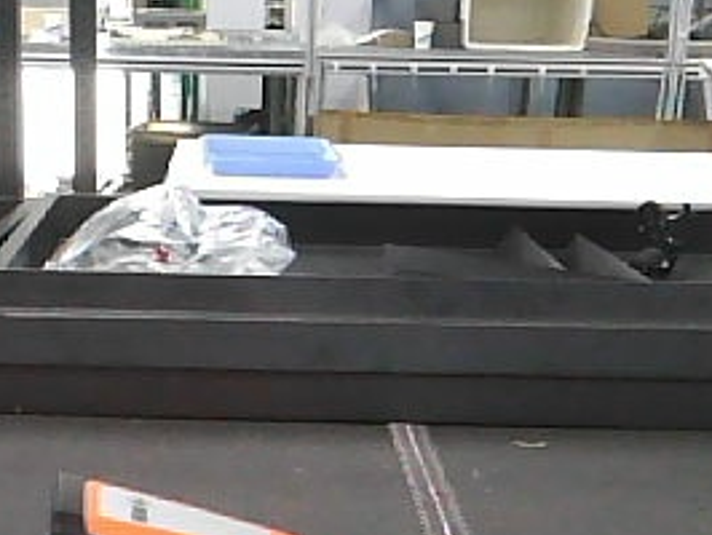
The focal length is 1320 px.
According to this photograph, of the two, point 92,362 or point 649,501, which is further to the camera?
point 92,362

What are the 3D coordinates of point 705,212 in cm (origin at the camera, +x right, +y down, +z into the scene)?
(50.4, -7.7, 200.7)

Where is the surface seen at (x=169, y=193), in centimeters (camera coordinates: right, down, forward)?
(-26.2, -10.4, 185.3)

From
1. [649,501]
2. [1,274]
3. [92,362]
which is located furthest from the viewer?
[1,274]

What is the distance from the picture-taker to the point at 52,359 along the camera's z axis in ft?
3.148

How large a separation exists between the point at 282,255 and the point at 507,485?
3.087 ft

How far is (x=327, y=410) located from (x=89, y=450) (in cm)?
18.3

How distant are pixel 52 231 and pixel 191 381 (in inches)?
38.20

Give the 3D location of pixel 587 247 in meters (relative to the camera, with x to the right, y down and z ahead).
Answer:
(0.328, -0.026, 1.948)

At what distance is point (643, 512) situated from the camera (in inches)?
33.47

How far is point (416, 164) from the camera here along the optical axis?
2513 mm

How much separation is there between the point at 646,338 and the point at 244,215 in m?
0.919

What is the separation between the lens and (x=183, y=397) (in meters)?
0.974

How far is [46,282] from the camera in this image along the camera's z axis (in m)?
1.205

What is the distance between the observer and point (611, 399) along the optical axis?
99.5 cm

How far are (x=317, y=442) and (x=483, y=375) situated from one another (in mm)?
137

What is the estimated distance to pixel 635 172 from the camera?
100.01 inches

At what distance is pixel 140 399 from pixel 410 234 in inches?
44.17

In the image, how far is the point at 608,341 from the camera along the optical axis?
38.70 inches

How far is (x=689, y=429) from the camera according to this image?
3.296 feet

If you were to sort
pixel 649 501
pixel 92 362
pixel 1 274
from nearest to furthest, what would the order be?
pixel 649 501 < pixel 92 362 < pixel 1 274

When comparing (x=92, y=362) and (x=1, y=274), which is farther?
(x=1, y=274)
